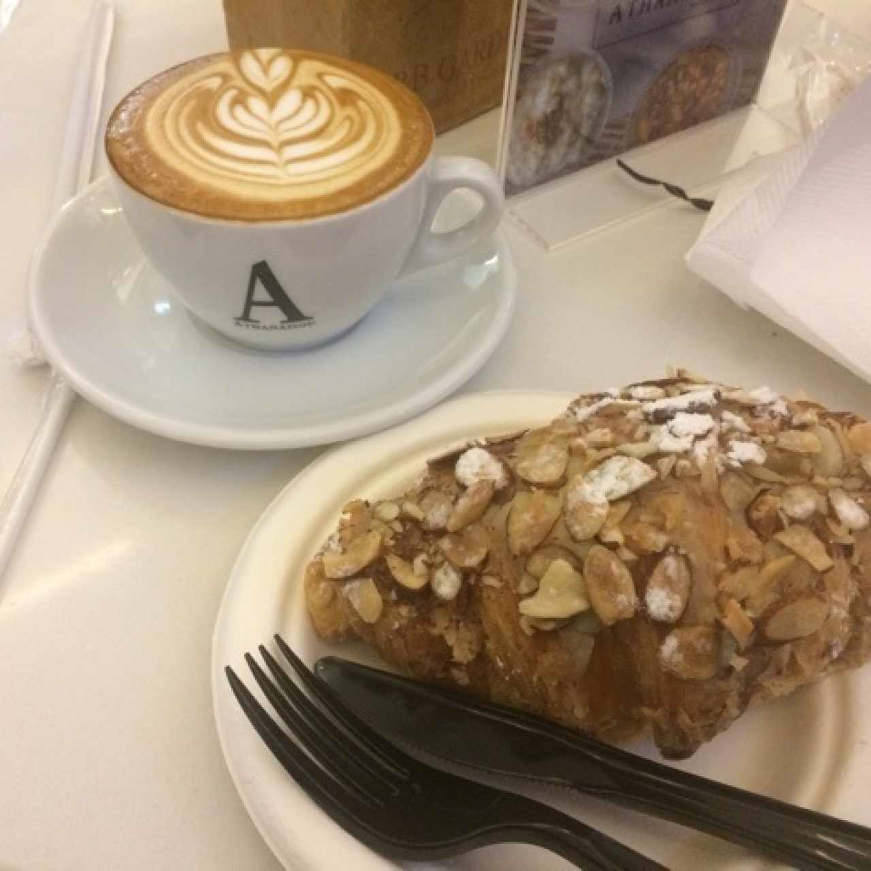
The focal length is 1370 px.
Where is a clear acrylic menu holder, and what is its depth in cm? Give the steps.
Position in the image: (656, 161)
Endpoints: (520, 226), (789, 124)
Apparent size = √((789 − 520)² + (226 − 124)²) = 288 px
Actual size ≈ 10.8 cm
Depth = focal length × actual size ÷ apparent size = 1370 × 10.8 ÷ 288 = 51.4 cm
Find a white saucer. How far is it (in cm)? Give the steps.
Position in the image: (235, 381)
Endpoints: (33, 325), (486, 360)
Apparent size = √((486 − 33)² + (360 − 325)²) = 454 px
Actual size ≈ 14.1 cm
Depth = focal length × actual size ÷ apparent size = 1370 × 14.1 ÷ 454 = 42.5 cm
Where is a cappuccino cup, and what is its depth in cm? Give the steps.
Position in the image: (286, 190)
Endpoints: (109, 159), (495, 226)
Apparent size = √((495 − 109)² + (226 − 159)²) = 392 px
Actual size ≈ 11.7 cm
Depth = focal length × actual size ÷ apparent size = 1370 × 11.7 ÷ 392 = 40.9 cm
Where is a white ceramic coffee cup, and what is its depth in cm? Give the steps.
Position in the image: (308, 256)
Endpoints: (167, 280), (499, 217)
Apparent size = √((499 − 167)² + (280 − 217)²) = 338 px
Actual size ≈ 10.0 cm
Depth = focal length × actual size ÷ apparent size = 1370 × 10.0 ÷ 338 = 40.5 cm
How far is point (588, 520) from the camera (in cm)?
32.5
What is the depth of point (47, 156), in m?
0.507
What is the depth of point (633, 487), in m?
0.326
